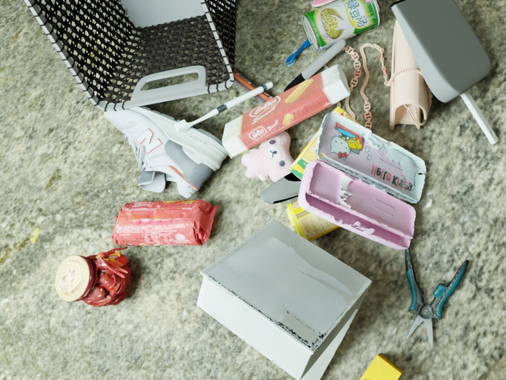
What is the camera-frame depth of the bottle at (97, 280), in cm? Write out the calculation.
Edges: (55, 276), (131, 276)
Actual size across the line of sight ≈ 12.1 cm
Apparent size = 131 - 55 = 76 px
Focal length ≈ 520 px
Distance from the camera = focal length * actual size / apparent size = 520 * 12.1 / 76 = 82.8 cm
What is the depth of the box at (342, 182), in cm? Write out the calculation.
Edges: (304, 170), (416, 216)
Actual size across the line of sight ≈ 17.8 cm
Apparent size = sqrt((416 - 304)^2 + (216 - 170)^2) = 121 px
Distance from the camera = focal length * actual size / apparent size = 520 * 17.8 / 121 = 76.5 cm
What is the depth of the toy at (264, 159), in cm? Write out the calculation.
Edges: (241, 160), (294, 160)
Actual size across the line of sight ≈ 8.7 cm
Apparent size = 294 - 241 = 53 px
Distance from the camera = focal length * actual size / apparent size = 520 * 8.7 / 53 = 85.4 cm
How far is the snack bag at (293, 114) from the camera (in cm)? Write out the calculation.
Edges: (222, 145), (346, 78)
Actual size across the line of sight ≈ 23.0 cm
Apparent size = sqrt((346 - 222)^2 + (145 - 78)^2) = 141 px
Distance from the camera = focal length * actual size / apparent size = 520 * 23.0 / 141 = 84.8 cm
